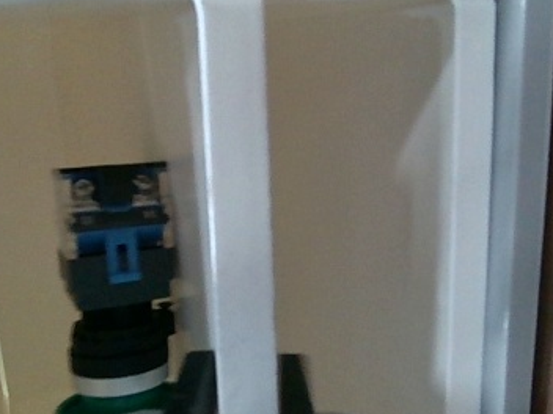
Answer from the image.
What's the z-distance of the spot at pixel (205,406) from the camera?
13.7 centimetres.
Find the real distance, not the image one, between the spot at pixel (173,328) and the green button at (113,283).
2.4 centimetres.
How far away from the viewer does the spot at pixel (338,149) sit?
20.2 centimetres.
